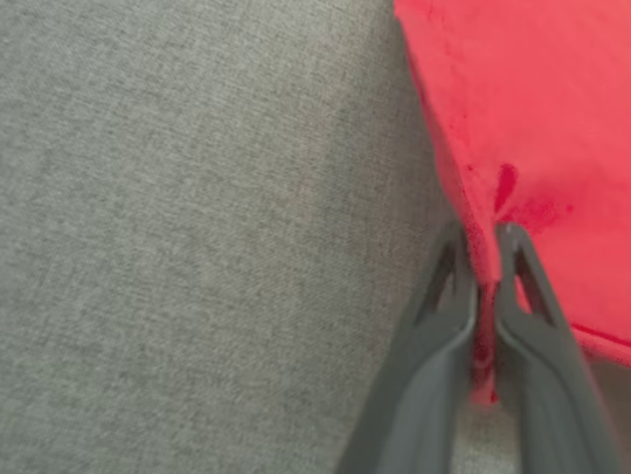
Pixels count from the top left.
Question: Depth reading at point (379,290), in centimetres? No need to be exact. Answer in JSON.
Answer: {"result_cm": 15}

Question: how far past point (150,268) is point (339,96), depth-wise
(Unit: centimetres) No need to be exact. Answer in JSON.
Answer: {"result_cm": 3}

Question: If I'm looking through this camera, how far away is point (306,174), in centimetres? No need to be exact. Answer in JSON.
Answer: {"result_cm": 16}

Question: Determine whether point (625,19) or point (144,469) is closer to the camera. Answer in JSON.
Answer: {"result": "point (144,469)"}

